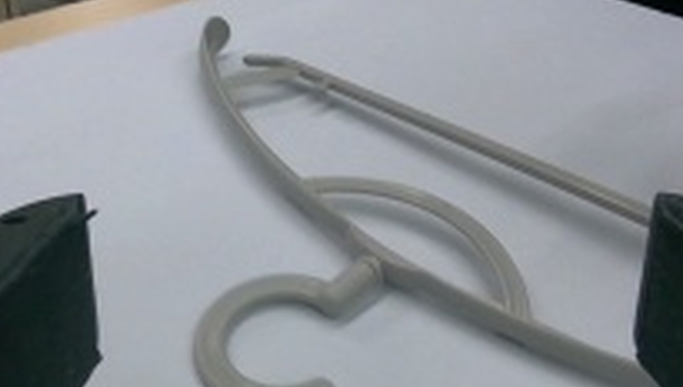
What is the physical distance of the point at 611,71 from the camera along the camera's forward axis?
47.9 cm

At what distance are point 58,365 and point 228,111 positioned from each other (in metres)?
0.309

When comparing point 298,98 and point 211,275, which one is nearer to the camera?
point 211,275

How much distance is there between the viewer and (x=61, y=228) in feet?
0.283

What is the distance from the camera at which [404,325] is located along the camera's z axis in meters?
0.281

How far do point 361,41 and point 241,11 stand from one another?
9.6 centimetres

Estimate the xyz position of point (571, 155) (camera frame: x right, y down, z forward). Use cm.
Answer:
(12.2, -2.1, 39.2)

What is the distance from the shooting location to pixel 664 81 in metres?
0.472

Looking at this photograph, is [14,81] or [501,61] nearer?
[14,81]

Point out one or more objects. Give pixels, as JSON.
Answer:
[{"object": "hanger", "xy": [388, 268]}]

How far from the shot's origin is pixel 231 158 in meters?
0.367

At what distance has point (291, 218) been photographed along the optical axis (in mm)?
330

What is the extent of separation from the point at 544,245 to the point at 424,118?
10.1cm

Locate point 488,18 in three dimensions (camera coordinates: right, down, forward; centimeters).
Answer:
(10.9, -13.1, 54.2)

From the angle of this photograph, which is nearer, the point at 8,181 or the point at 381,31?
the point at 8,181

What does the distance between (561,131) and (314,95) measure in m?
0.142

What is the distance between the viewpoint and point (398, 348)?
0.272 metres

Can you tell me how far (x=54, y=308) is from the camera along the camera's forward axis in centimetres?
8.5
